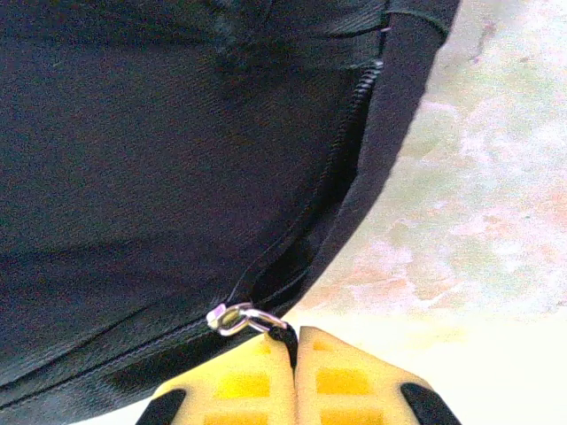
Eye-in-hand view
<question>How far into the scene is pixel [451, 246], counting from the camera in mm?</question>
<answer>163 millimetres</answer>
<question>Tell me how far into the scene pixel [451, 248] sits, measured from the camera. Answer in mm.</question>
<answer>163 millimetres</answer>
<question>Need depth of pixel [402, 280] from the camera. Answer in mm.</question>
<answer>162 millimetres</answer>
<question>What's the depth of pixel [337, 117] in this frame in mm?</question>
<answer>172 millimetres</answer>
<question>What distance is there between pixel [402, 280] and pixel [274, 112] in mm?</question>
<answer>102 millimetres</answer>
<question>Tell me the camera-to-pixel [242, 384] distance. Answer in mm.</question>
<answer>70 millimetres</answer>
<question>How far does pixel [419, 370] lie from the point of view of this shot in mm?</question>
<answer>155 millimetres</answer>
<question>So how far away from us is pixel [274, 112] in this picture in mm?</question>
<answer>171 millimetres</answer>
